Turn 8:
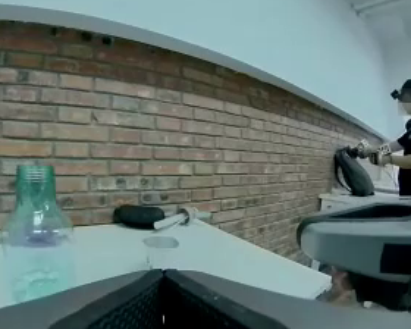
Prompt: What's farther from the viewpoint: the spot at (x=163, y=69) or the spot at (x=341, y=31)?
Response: The spot at (x=341, y=31)

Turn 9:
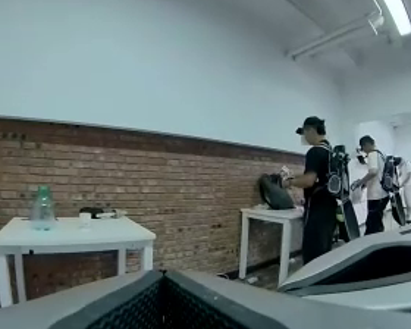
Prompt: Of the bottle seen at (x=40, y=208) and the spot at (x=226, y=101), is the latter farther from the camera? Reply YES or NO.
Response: YES

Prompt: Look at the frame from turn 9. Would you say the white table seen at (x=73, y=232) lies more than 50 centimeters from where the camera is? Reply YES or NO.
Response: YES

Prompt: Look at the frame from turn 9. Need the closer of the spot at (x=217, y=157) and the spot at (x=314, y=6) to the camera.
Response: The spot at (x=217, y=157)

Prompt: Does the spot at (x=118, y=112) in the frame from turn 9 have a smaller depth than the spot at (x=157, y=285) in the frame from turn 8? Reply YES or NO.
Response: NO

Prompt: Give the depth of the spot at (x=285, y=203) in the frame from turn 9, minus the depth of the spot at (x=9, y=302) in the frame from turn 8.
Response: 210.7 centimeters

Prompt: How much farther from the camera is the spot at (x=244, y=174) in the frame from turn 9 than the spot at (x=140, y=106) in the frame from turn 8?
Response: 163.9 centimeters

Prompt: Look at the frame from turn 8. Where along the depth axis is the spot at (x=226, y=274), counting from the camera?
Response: 48.9 centimeters

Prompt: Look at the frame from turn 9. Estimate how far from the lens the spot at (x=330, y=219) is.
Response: 183.0 centimeters

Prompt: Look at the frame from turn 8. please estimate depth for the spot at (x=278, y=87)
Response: 132.8 centimeters

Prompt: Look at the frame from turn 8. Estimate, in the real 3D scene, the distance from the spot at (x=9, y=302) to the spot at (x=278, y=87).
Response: 150.2 centimeters

